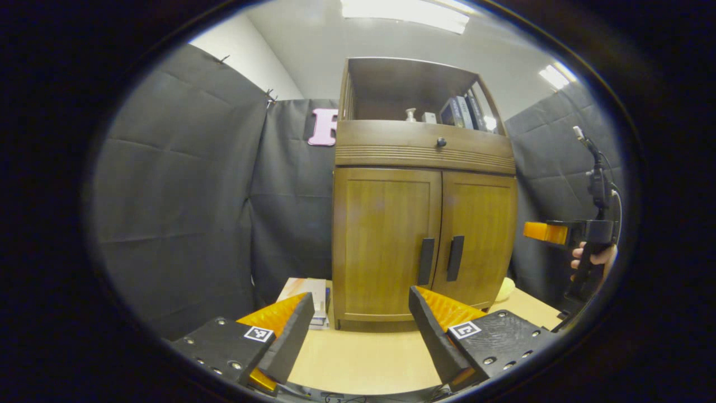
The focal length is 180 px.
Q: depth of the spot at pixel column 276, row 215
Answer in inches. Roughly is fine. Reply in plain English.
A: I'd say 38 in.
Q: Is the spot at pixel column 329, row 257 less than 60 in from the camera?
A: Yes
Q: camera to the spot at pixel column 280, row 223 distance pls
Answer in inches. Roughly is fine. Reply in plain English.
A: The camera is 38 in from the spot at pixel column 280, row 223.
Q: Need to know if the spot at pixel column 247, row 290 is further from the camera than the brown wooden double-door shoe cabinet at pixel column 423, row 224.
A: Yes
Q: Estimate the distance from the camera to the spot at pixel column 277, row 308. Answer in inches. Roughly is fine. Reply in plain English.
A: Close to 4 in.
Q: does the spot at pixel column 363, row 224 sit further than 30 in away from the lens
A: No
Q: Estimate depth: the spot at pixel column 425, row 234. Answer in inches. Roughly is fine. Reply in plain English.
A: Maybe 18 in.
